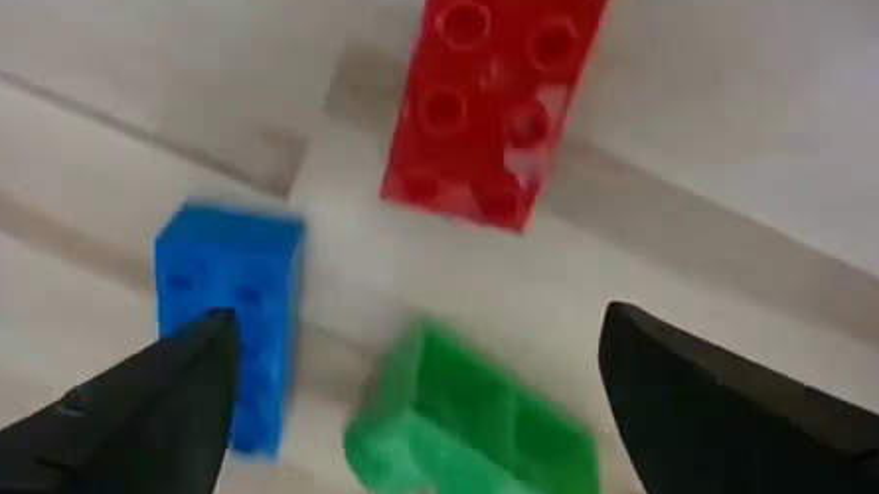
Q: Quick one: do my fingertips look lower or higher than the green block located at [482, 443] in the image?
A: Higher
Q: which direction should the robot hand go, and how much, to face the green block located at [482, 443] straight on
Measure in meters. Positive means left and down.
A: -0.015, 0.046
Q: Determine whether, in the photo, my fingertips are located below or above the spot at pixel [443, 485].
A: Above
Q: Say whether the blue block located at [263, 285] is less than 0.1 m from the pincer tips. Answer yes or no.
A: Yes
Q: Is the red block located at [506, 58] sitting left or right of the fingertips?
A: right
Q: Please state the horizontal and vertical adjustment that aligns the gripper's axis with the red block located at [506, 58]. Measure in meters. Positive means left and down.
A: -0.013, -0.044
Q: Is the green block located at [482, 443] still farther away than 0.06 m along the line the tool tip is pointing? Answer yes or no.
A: No
